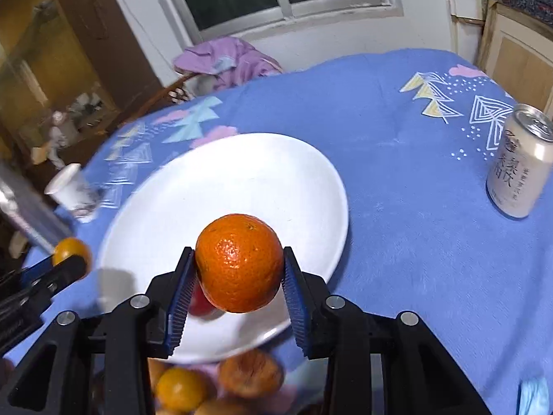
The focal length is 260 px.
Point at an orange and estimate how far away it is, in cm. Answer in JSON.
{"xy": [239, 262], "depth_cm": 9.9}
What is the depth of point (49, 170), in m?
1.283
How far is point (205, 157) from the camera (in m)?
0.326
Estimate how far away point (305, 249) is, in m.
0.202
